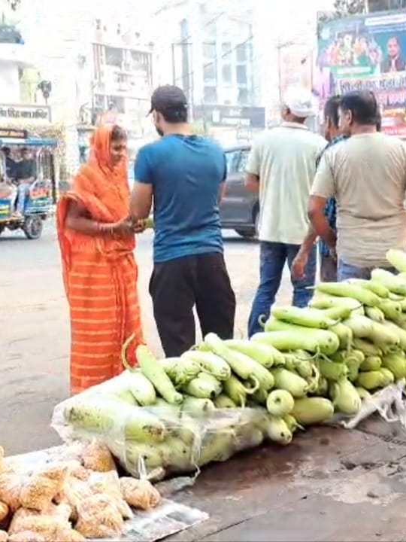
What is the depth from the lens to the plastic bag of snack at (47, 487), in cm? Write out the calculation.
Opposite edges: (60, 464), (27, 509)
Physical span across the line of sight ~ 15.0 cm
Span in the image = sqrt((60 - 27)**2 + (509 - 464)**2) = 56 px
Focal length ~ 830 px
Depth = focal length * physical span / span in the image = 830 * 15.0 / 56 = 222.3 cm
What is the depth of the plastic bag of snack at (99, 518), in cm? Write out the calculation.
Opposite edges: (76, 520), (124, 519)
Physical span across the line of sight ~ 12.7 cm
Span in the image = sqrt((124 - 76)**2 + (520 - 519)**2) = 48 px
Depth = focal length * physical span / span in the image = 830 * 12.7 / 48 = 219.6 cm
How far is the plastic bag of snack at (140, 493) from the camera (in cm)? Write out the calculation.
Opposite edges: (120, 490), (162, 498)
Physical span across the line of sight ~ 11.9 cm
Span in the image = sqrt((162 - 120)**2 + (498 - 490)**2) = 43 px
Depth = focal length * physical span / span in the image = 830 * 11.9 / 43 = 229.7 cm
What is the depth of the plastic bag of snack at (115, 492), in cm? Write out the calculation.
Opposite edges: (87, 478), (133, 515)
Physical span across the line of sight ~ 16.4 cm
Span in the image = sqrt((133 - 87)**2 + (515 - 478)**2) = 59 px
Depth = focal length * physical span / span in the image = 830 * 16.4 / 59 = 230.7 cm
